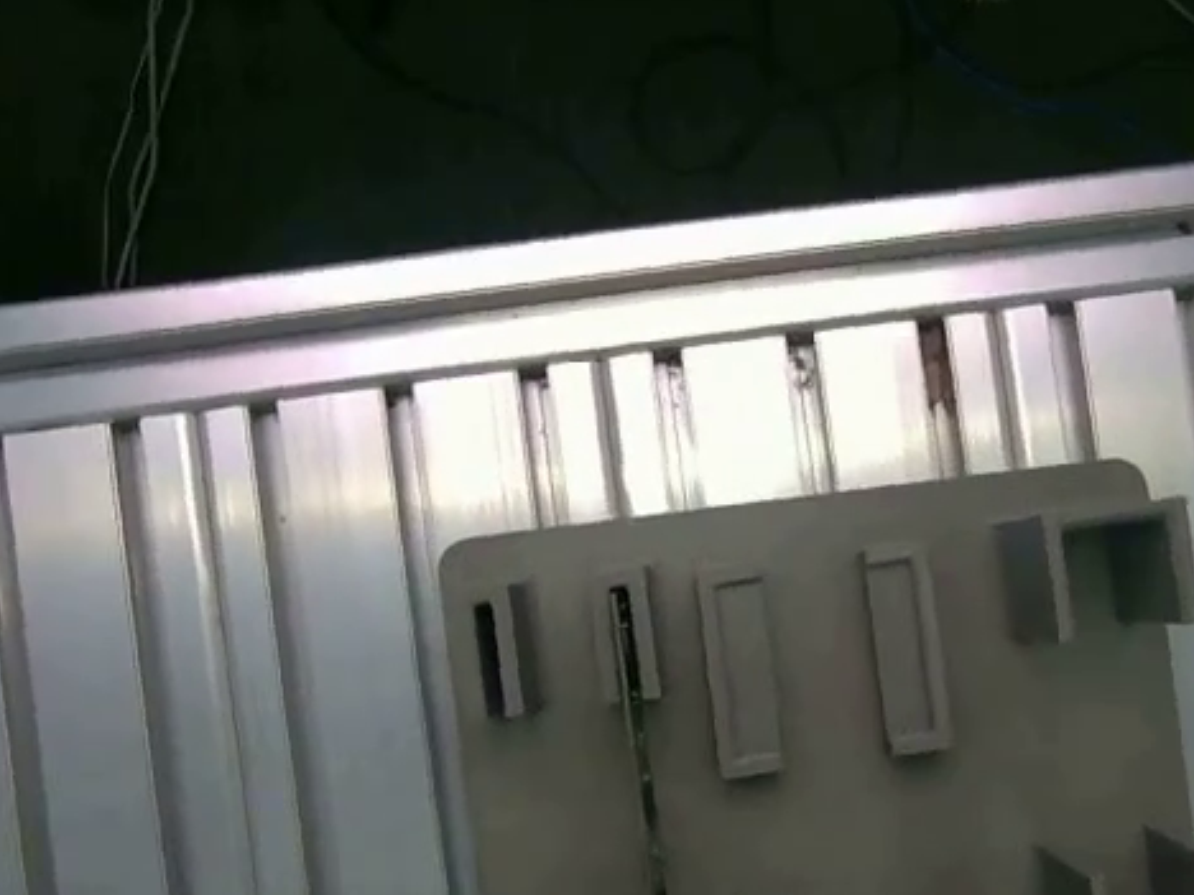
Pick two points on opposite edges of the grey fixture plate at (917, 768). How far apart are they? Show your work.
Actual size ≈ 20.5 cm
Opposite edges: (479, 846), (1180, 760)
Apparent size = √((1180 - 479)² + (846 - 760)²) = 706 px
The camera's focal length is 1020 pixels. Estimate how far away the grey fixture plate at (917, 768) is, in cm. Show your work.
Distance from the camera = focal length × actual size / apparent size = 1020 × 20.5 / 706 = 29.6 cm
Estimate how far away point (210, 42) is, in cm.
112.4
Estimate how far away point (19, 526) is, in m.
0.292
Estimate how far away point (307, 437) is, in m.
0.297
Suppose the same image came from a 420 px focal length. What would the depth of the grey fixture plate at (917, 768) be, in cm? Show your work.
Distance from the camera = focal length × actual size / apparent size = 420 × 20.5 / 706 = 12.2 cm
